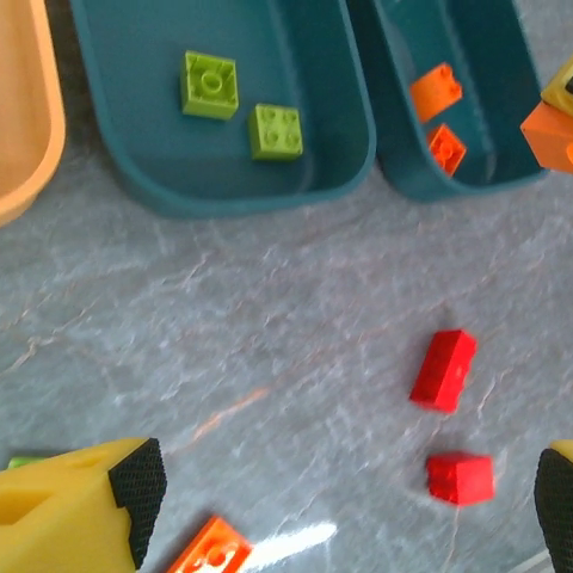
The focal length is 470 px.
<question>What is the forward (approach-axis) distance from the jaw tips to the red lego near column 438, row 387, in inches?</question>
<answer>8.5 inches</answer>
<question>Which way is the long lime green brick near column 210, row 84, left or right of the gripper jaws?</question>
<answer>left</answer>
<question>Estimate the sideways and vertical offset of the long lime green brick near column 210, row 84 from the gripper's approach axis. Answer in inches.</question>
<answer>3.6 inches left and 2.3 inches up</answer>
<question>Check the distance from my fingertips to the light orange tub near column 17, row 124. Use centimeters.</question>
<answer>27.3 centimeters</answer>
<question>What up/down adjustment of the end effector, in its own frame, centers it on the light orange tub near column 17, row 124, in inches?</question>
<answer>1.6 inches up</answer>
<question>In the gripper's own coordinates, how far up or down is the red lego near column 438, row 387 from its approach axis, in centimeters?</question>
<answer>14.9 centimeters down</answer>
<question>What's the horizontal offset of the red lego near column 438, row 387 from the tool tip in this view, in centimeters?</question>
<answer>6.7 centimeters right</answer>
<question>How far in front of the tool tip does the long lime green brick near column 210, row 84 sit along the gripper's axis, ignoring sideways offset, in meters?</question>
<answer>0.260 meters</answer>
